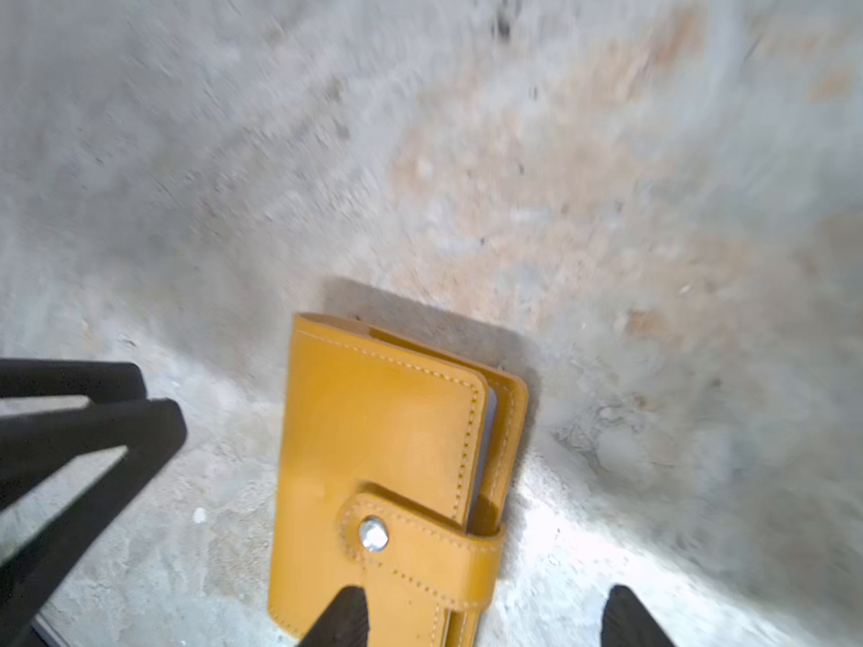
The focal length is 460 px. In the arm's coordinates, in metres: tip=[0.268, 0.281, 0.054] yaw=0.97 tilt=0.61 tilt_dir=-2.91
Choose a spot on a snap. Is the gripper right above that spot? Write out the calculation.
Snap: at (373, 535)
Going straight down, the gripper lands at: (548, 522)
Offset right in the picture ≈ -0.042 m
Offset up in the picture ≈ -0.002 m
Picture right, in the arm's axes = (cos(yaw), sin(yaw)) = (cos(0.97), sin(0.97)) = (0.565, 0.825)
Picture up, in the arm's axes = (-sin(yaw), cos(yaw)) = (-0.825, 0.565)
Move = offset right × picture right + offset up × picture up = -0.042 × (0.565, 0.825) + (-0.002) × (-0.825, 0.565) = (-0.022, -0.036) m
Goal = tip + move = (0.268, 0.281) + (-0.022, -0.036) = (0.246, 0.245) m
Distance to move = √((-0.022)² + (-0.036)²) = 0.042 m
Lined up (within 0.02 m)? 0.042 ≥ 0.02, so no
